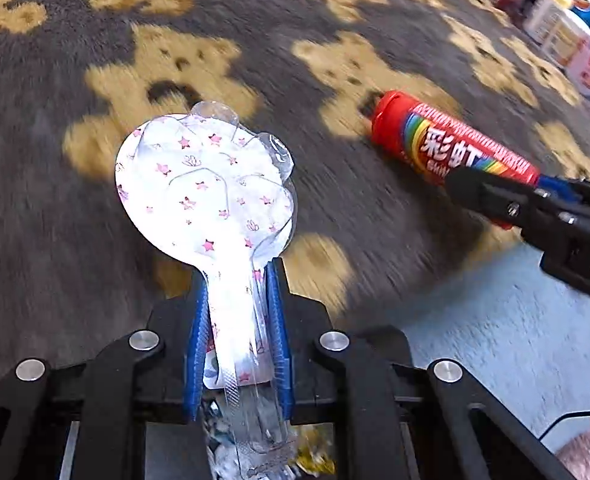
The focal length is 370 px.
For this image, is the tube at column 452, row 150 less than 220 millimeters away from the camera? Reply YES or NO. YES
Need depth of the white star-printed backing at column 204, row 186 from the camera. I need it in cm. 12.7
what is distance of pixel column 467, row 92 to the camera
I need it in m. 0.261
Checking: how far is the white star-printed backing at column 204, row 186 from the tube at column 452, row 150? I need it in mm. 114
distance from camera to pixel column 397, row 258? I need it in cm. 17.5
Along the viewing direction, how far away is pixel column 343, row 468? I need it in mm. 55
